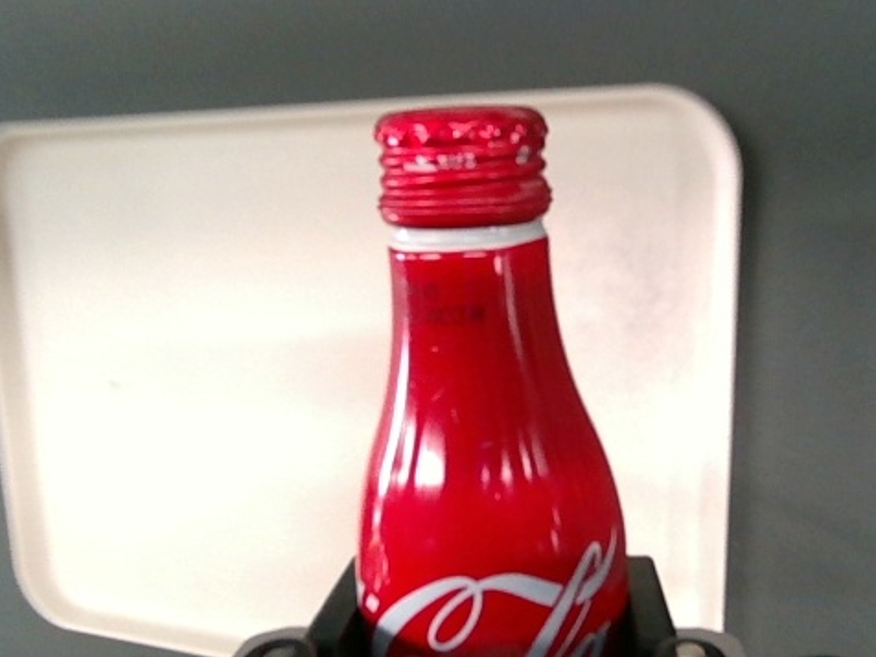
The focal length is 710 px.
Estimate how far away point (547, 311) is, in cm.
10.7
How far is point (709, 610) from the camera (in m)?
0.300
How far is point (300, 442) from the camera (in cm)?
34.1
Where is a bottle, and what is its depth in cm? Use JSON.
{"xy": [490, 562], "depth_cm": 10.4}
